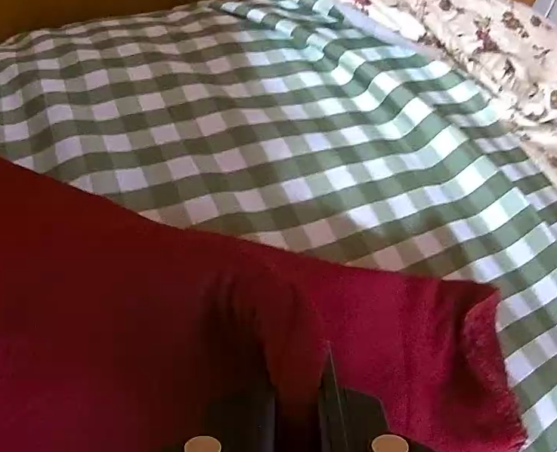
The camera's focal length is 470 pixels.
Question: What's the straight distance from the point at column 54, row 402 over to the point at column 64, row 447 in cm?
Answer: 1.5 centimetres

Question: Nearer to camera: the point at column 54, row 402, or the point at column 450, row 127?
Answer: the point at column 54, row 402

Question: What's the range from the camera to the point at column 396, row 244 in cm?
Answer: 24.1 centimetres

Question: Please report the distance between the lens and the point at column 459, row 71. Measure in cm.
Answer: 37.0 centimetres

